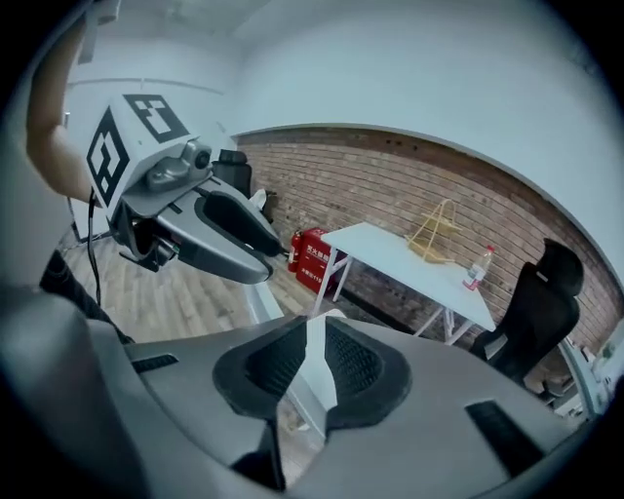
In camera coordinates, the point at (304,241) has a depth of 4.2 feet.
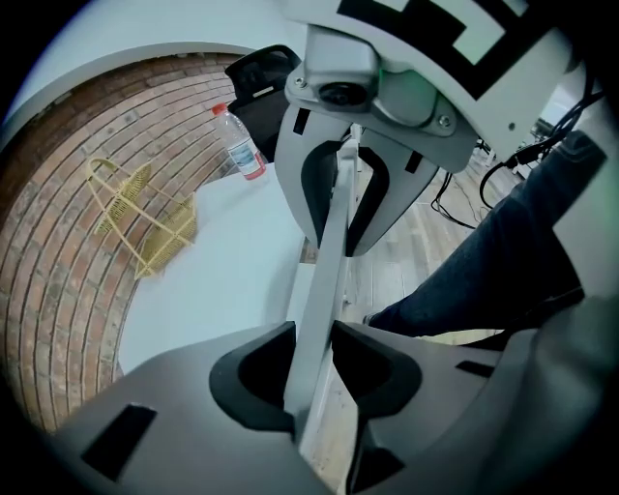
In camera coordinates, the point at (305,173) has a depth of 0.3 feet.
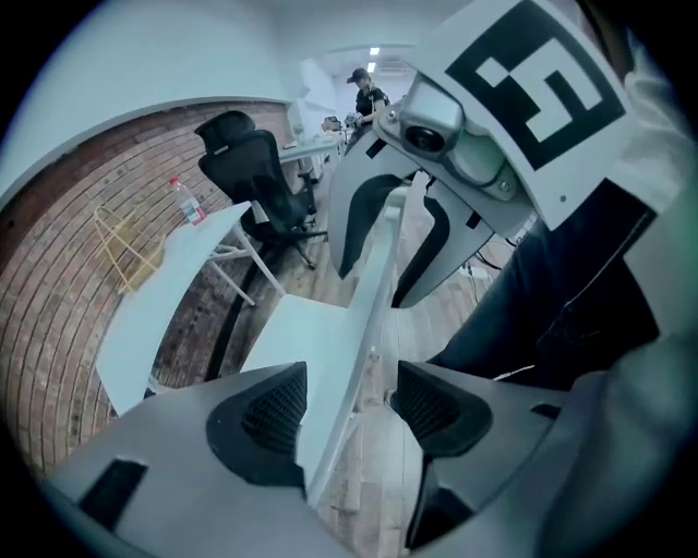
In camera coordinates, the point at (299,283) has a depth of 4.1 feet.
